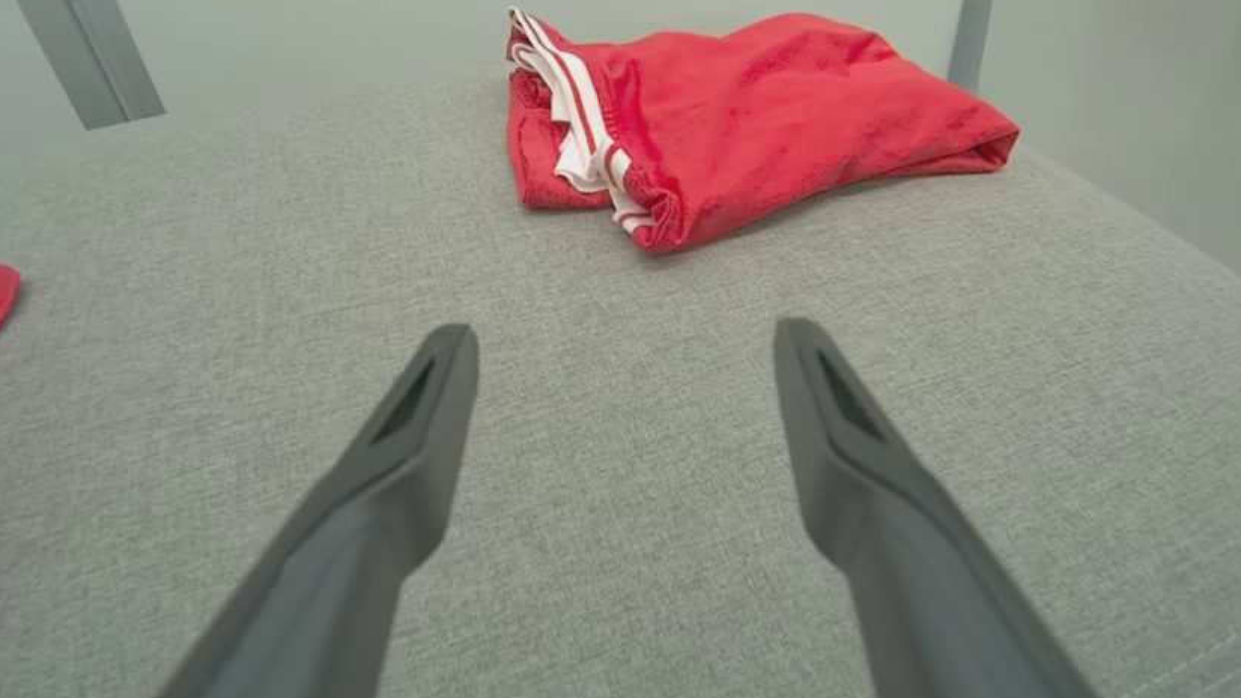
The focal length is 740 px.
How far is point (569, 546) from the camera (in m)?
0.20
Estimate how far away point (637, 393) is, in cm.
23.6
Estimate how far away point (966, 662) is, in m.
0.06
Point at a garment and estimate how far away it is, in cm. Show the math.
Location: (688, 131)
Endpoints: (507, 129), (1016, 137)
Span in the image = √((1016 − 507)² + (137 − 129)²) = 509 px
Actual span ≈ 23.4 cm
Distance from the camera = focal length × actual span / span in the image = 740 × 23.4 / 509 = 34.0 cm
